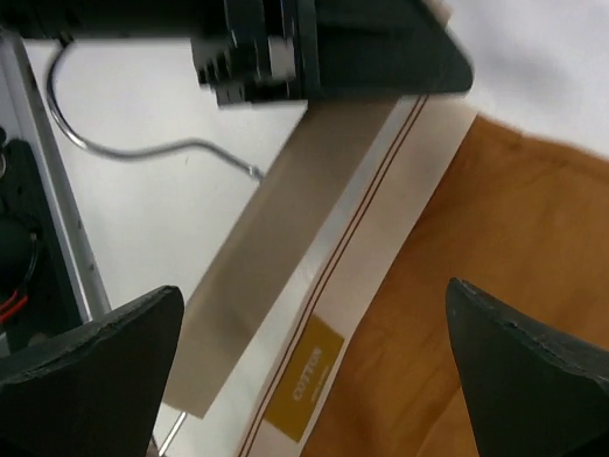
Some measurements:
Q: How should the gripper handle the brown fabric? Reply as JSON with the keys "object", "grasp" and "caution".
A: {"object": "brown fabric", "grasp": "pinch it gently along an edge", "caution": "it is soft and may fold or shift, so lift it slowly"}
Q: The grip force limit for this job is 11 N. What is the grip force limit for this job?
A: 11 N
Q: Does the point near (537, 276) or the surface at (69, 409) sit farther from the camera?
A: The point near (537, 276).
Q: Verify: the surface at (54, 456) has smaller depth from the camera than the surface at (433, 275). Write 1 for yes and 0 for no.
A: 1
Q: What's the distance to the surface at (329, 84) from the camera position?
A: 14.7 centimeters.
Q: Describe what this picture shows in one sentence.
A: Black gripper fingers are near a piece of brown fabric with a pale striped edge and a label, next to a long beige bar-like piece with a metal wire coming from it, on a white surface.
Q: Say the depth of the surface at (372, 429).
A: 24.8 centimeters.
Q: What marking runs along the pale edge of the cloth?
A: Thin dark reddish-brown stripes
